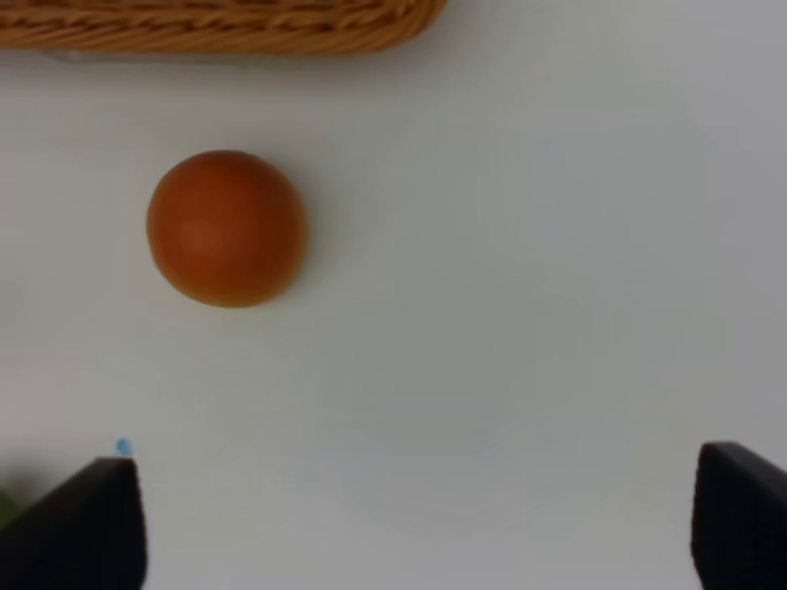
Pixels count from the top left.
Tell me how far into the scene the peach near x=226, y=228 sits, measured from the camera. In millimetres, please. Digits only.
293
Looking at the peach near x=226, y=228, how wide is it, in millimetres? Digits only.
66
